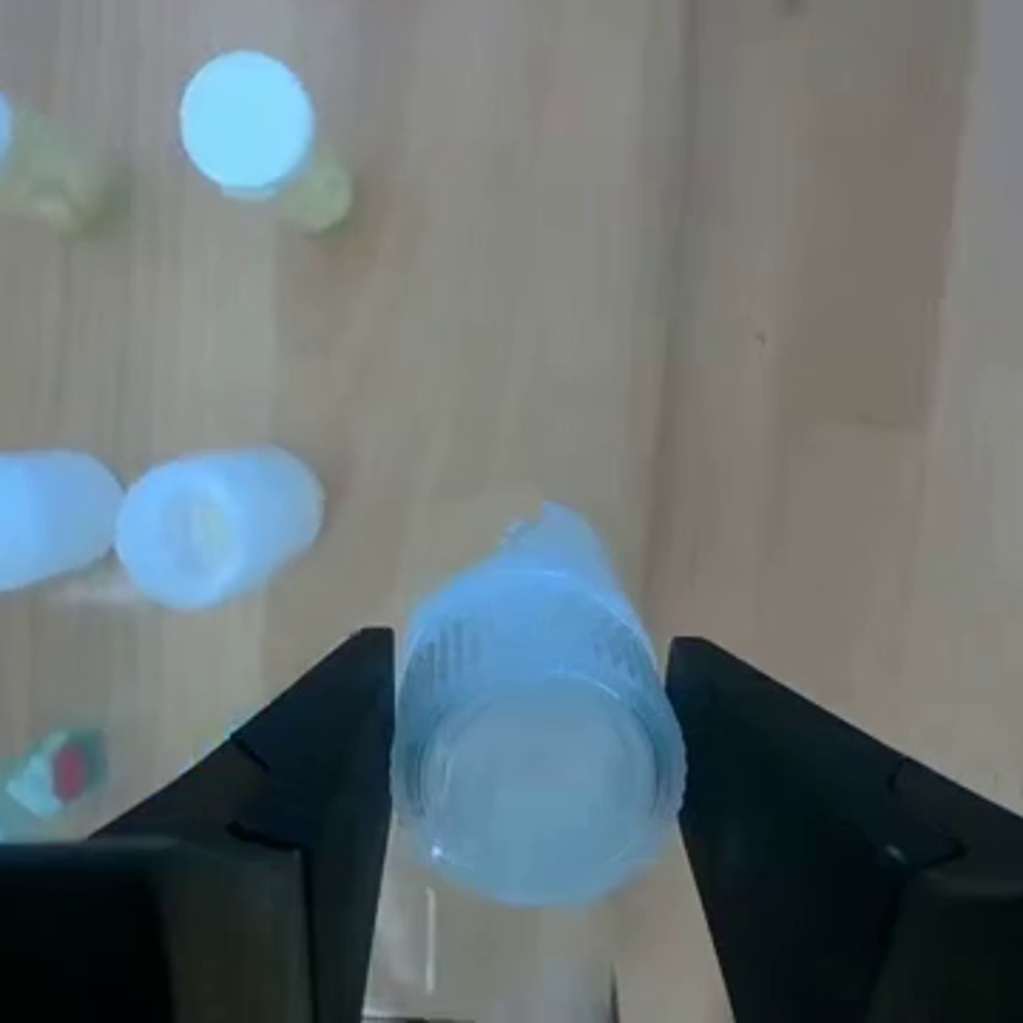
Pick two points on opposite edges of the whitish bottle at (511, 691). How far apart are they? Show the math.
True size ≈ 4.1 cm
Edges: (471, 566), (581, 907)
Size in pixels = √((581 − 471)² + (907 − 566)²) = 358 px
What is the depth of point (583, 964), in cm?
26.2
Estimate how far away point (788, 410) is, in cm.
28.2
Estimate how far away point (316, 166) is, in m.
0.21
